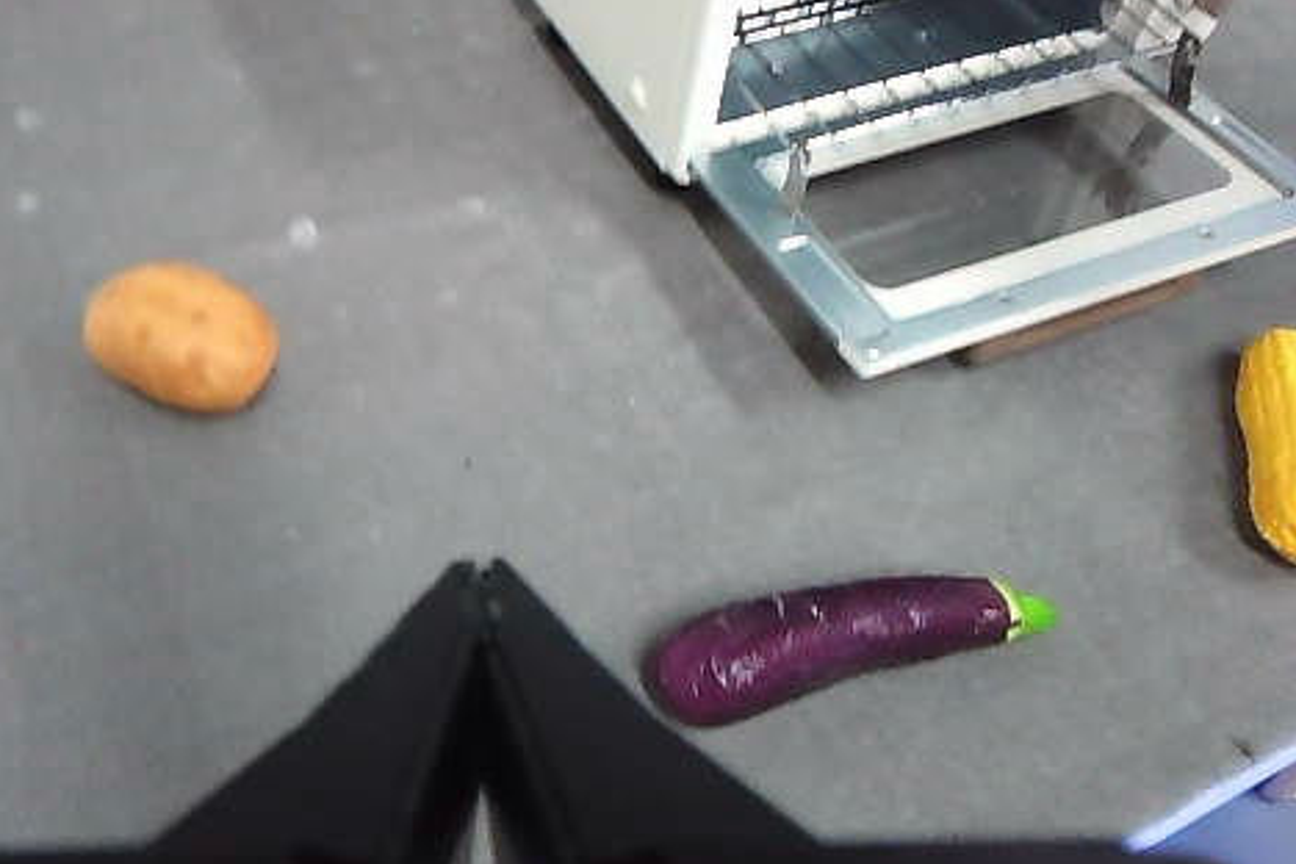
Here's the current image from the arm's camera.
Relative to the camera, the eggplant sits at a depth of 47 cm.
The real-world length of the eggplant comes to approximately 15 cm.
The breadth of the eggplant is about 3 cm.
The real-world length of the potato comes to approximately 9 cm.
